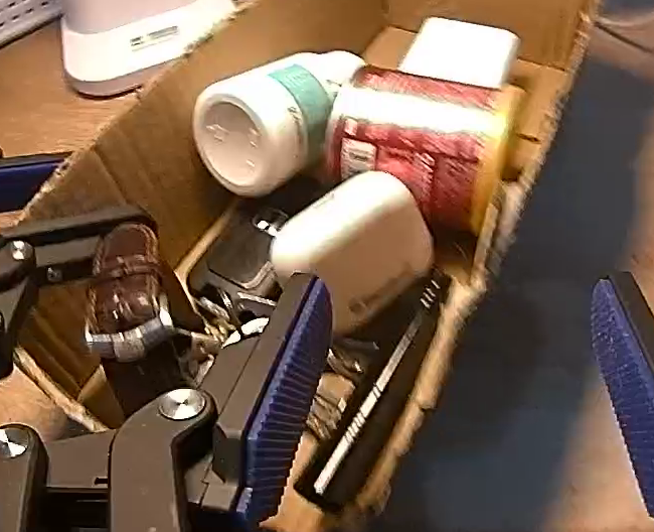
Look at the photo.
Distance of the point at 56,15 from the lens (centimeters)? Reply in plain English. It's 35.5 cm away.
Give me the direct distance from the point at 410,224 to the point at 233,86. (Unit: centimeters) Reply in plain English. Best guess: 7.7 cm.
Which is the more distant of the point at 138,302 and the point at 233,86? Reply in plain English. I'd go with the point at 233,86.
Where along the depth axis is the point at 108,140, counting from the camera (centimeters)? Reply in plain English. It's 20.0 cm away.
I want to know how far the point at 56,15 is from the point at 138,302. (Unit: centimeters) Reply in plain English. Best guess: 28.9 cm.
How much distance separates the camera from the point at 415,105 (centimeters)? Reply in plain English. It's roughly 20.3 cm from the lens.
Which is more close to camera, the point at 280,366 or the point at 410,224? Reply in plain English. the point at 280,366
